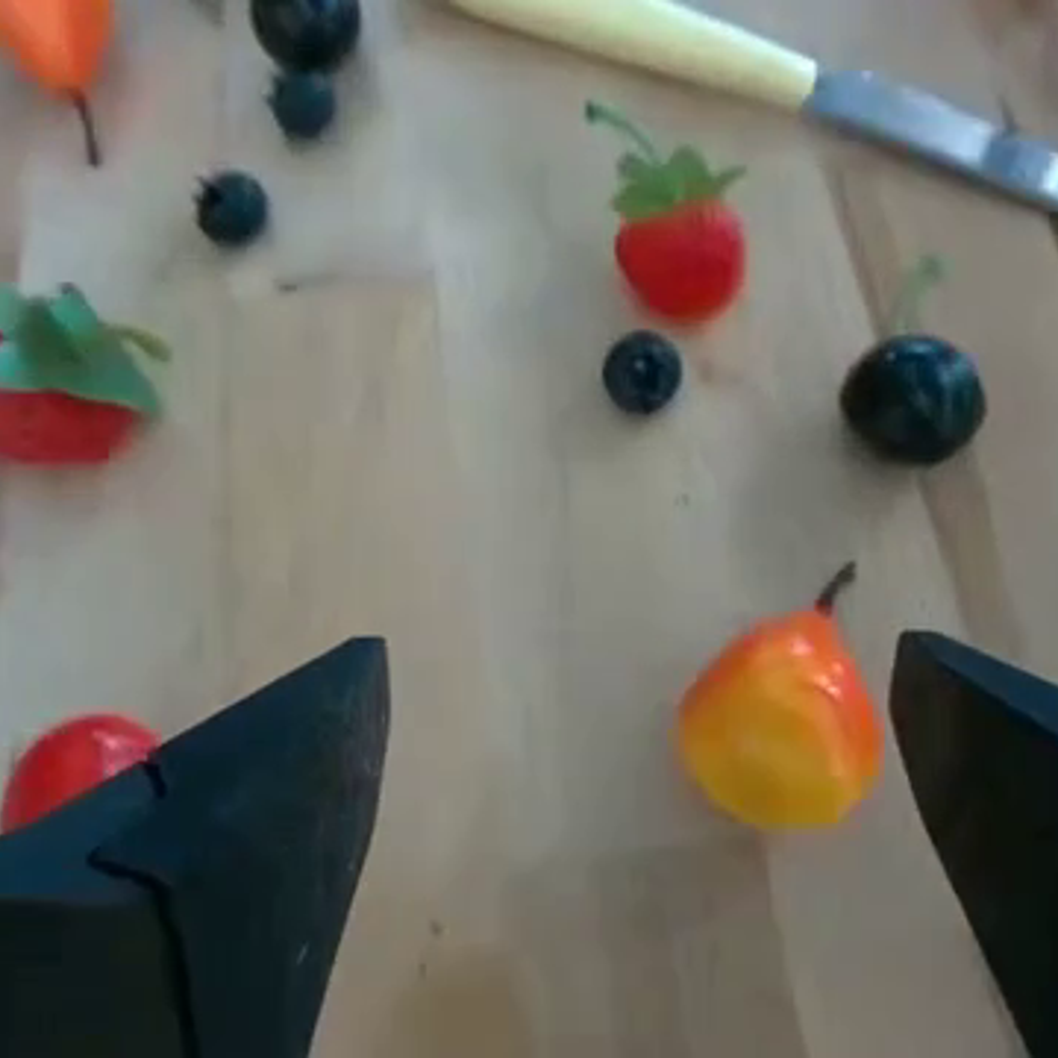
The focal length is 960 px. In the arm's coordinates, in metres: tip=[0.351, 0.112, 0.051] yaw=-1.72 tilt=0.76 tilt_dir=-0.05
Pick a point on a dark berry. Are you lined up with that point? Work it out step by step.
Dark berry: at (918, 398)
Where the gripper would land, going straight down: (668, 767)
Error right in the image ~ 0.047 m
Error up in the image ~ 0.060 m
Image right, in the arm's axes = (cos(yaw), sin(yaw)) = (cos(-1.72), sin(-1.72)) = (-0.149, -0.989)
Image up, in the arm's axes = (-sin(yaw), cos(yaw)) = (0.989, -0.149)
Move = error right * image right + error up * image up = 0.047 * (-0.149, -0.989) + 0.060 * (0.989, -0.149) = (0.052, -0.055) m
Goal = tip + move = (0.351, 0.112) + (0.052, -0.055) = (0.403, 0.057) m
Distance to move = sqrt(0.052**2 + (-0.055)**2) = 0.076 m
Lined up (within 0.02 m)? 0.076 >= 0.02, so no
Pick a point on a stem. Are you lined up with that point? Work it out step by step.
Stem: at (839, 586)
Where the gripper would land, going straight down: (668, 767)
Error right in the image ~ 0.033 m
Error up in the image ~ 0.032 m
Image right, in the arm's axes = (cos(yaw), sin(yaw)) = (cos(-1.72), sin(-1.72)) = (-0.149, -0.989)
Image up, in the arm's axes = (-sin(yaw), cos(yaw)) = (0.989, -0.149)
Move = error right * image right + error up * image up = 0.033 * (-0.149, -0.989) + 0.032 * (0.989, -0.149) = (0.027, -0.037) m
Goal = tip + move = (0.351, 0.112) + (0.027, -0.037) = (0.378, 0.075) m
Distance to move = sqrt(0.027**2 + (-0.037)**2) = 0.046 m
Lined up (within 0.02 m)? 0.046 >= 0.02, so no
